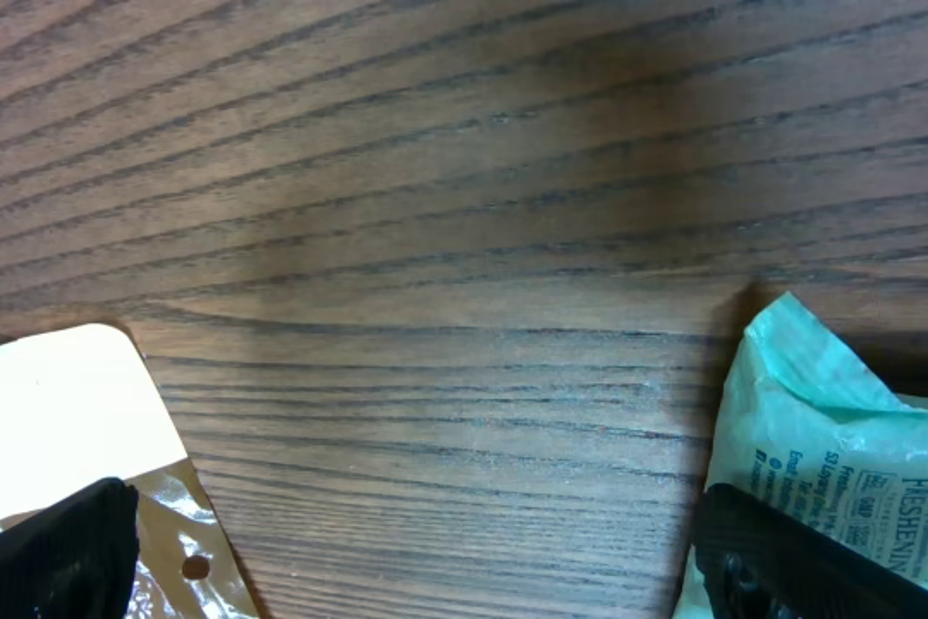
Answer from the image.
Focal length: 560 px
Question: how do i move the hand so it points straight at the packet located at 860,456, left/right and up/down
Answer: 67 millimetres right, 14 millimetres up

